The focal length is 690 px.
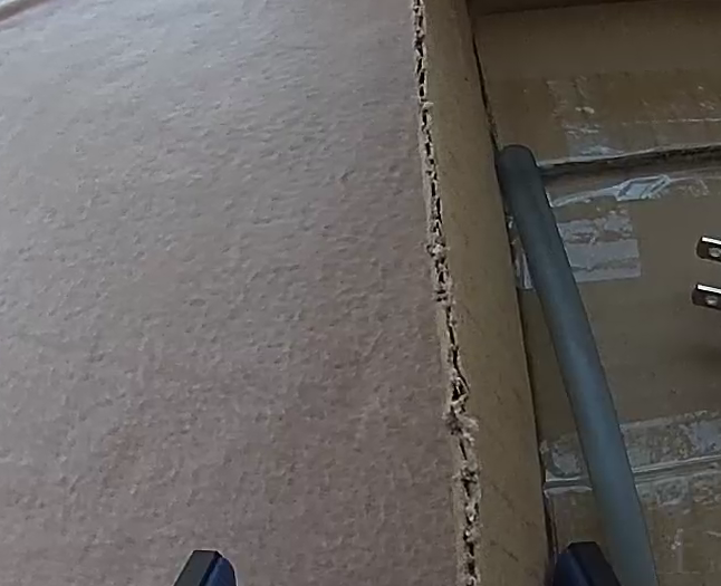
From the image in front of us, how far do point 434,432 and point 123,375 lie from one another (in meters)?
0.085

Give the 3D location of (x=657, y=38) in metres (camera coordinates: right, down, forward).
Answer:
(0.092, -0.084, 0.194)

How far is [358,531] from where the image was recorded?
136 millimetres

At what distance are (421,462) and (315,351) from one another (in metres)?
0.039

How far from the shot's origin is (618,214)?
161 mm

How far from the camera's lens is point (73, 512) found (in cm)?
15.5

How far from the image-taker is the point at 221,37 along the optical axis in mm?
254

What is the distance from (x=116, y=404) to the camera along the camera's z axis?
0.555ft

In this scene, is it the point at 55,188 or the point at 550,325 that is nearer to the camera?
the point at 550,325

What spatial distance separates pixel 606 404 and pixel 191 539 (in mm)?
95

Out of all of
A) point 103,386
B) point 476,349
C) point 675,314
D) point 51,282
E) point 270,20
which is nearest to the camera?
point 476,349

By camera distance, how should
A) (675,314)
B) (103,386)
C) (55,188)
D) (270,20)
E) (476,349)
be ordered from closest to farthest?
1. (476,349)
2. (675,314)
3. (103,386)
4. (55,188)
5. (270,20)

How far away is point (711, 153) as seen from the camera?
0.536ft

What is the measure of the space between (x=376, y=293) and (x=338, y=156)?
0.051 metres

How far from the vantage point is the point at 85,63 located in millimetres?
273

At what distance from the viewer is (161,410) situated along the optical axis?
165 millimetres

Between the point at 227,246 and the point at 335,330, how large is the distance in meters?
0.045

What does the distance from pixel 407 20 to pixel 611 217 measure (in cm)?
11.5

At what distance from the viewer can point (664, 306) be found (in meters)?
0.145

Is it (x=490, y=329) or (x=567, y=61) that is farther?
(x=567, y=61)

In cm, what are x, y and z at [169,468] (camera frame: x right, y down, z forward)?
(-4.6, 4.1, 15.6)

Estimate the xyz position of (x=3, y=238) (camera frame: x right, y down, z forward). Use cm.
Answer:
(-12.6, -2.3, 22.0)

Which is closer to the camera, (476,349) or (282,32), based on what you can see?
(476,349)
